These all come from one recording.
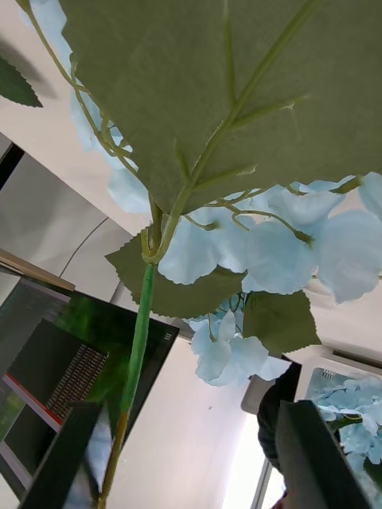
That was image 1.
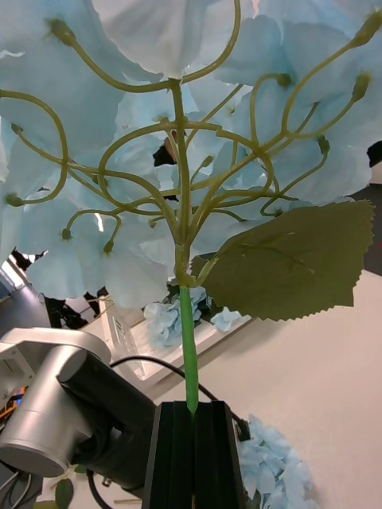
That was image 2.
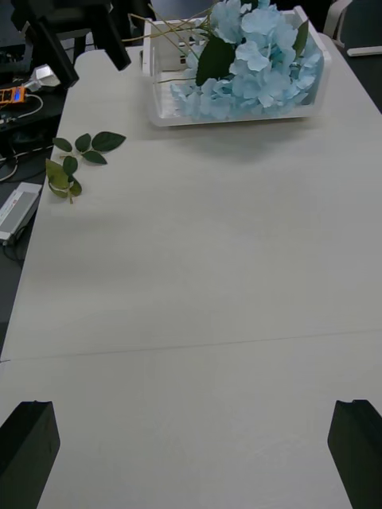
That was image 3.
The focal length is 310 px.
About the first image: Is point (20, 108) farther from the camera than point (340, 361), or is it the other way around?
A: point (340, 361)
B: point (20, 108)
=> A
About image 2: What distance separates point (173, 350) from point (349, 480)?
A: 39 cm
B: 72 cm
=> A
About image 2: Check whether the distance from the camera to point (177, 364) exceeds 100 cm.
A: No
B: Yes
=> A
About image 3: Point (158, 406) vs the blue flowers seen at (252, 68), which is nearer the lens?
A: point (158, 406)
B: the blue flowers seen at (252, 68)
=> A
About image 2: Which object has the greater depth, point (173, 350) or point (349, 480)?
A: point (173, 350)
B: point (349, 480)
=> A
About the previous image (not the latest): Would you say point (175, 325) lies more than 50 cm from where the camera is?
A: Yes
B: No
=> A
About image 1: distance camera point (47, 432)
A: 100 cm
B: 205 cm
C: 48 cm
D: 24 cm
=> A
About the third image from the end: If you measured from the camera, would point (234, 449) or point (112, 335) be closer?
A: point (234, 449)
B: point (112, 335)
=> B
